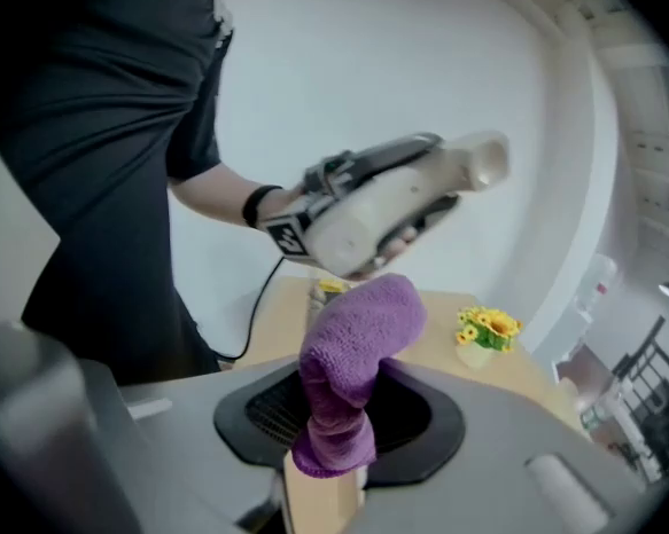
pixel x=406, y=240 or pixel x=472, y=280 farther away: Pixel x=472, y=280
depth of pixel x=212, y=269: 72.1 cm
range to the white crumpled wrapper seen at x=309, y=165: No white crumpled wrapper in view
